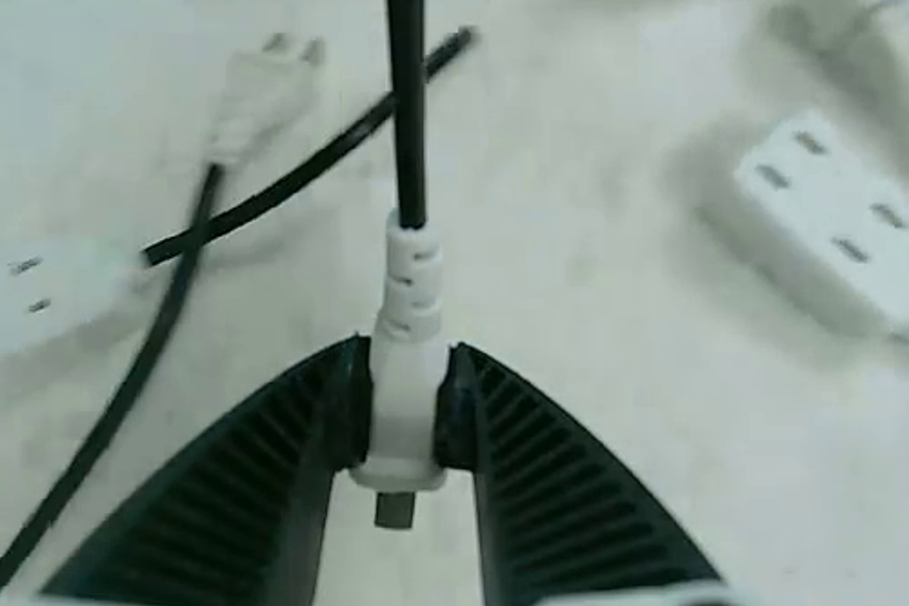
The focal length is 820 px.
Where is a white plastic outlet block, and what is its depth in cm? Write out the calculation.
Pixel: (811, 210)
Opposite edges: (793, 296), (893, 181)
Size in the image = sqrt((893 - 793)^2 + (296 - 181)^2) = 152 px
Actual size: about 3.2 cm
Distance = focal length * actual size / size in the image = 820 * 3.2 / 152 = 17.3 cm
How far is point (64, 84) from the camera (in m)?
0.25
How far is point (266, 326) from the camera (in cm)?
21.1
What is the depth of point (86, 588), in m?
0.08
